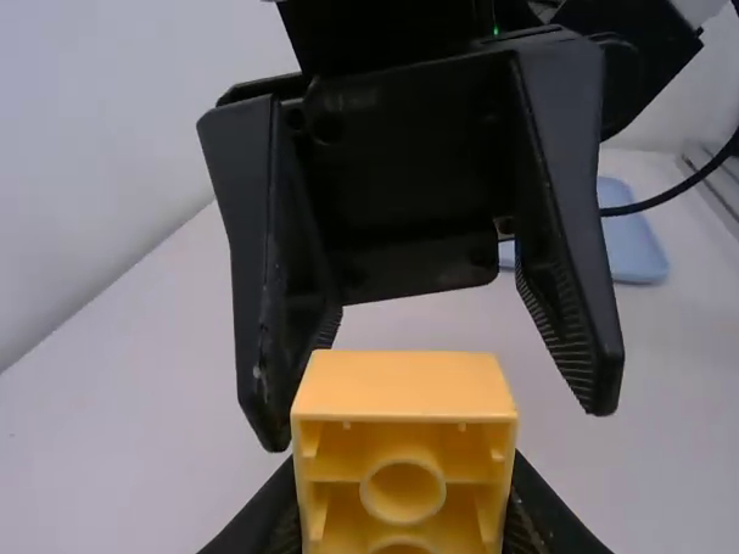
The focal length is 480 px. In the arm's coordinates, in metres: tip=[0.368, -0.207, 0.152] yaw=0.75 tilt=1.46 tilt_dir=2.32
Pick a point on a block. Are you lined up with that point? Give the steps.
Block: at (406, 421)
Spot straight below the gripper: (402, 469)
Offset right in the picture ~ 0.001 m
Offset up in the picture ~ -0.015 m (as if seen from straight overhead; perspective puts the point's pixel above the landing spot)
Picture right, in the arm's axes = (cos(yaw), sin(yaw)) = (cos(0.75), sin(0.75)) = (0.732, 0.682)
Picture up, in the arm's axes = (-sin(yaw), cos(yaw)) = (-0.682, 0.732)
Move = offset right * picture right + offset up * picture up = 0.001 * (0.732, 0.682) + (-0.015) * (-0.682, 0.732) = (0.011, -0.010) m
New position = tip + move = (0.368, -0.207) + (0.011, -0.010) = (0.379, -0.217) m
Distance to move = sqrt(0.011**2 + (-0.010)**2) = 0.015 m
Lined up (within 0.02 m)? 0.015 < 0.02, so yes
